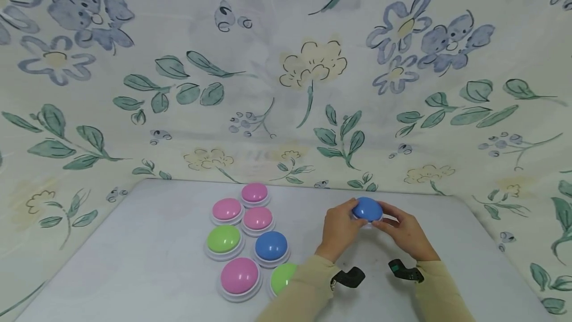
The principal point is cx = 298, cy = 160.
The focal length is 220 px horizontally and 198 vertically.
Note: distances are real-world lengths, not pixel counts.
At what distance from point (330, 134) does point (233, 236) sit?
35.3cm

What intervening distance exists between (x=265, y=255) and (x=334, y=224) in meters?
0.175

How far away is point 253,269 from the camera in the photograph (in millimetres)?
447

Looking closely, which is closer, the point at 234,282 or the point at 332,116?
the point at 234,282

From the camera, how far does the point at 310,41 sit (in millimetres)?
400

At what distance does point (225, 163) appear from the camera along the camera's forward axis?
0.609m

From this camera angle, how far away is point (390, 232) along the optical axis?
1.546 feet

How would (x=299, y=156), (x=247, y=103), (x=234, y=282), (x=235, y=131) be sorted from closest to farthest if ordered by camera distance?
(x=234, y=282) < (x=247, y=103) < (x=235, y=131) < (x=299, y=156)

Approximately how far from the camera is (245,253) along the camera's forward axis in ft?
1.605

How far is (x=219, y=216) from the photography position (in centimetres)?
55.5

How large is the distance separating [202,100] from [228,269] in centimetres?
39.3

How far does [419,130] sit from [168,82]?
576mm

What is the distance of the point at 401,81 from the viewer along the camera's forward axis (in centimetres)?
45.4

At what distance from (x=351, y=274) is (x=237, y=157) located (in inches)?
16.09

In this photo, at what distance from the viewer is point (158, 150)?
571 millimetres

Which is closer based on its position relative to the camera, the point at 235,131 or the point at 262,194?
the point at 235,131

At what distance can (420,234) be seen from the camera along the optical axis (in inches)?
17.50

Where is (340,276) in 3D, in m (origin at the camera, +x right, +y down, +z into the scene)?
(0.075, 0.233, 0.391)

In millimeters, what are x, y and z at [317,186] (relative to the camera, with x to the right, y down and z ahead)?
(57, 93, 672)

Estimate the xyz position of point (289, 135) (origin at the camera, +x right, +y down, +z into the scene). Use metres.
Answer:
(-0.023, -0.068, 0.541)

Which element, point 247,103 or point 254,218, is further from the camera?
point 254,218

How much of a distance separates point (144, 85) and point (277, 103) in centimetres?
26.6

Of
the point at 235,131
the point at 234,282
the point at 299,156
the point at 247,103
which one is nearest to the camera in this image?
the point at 234,282
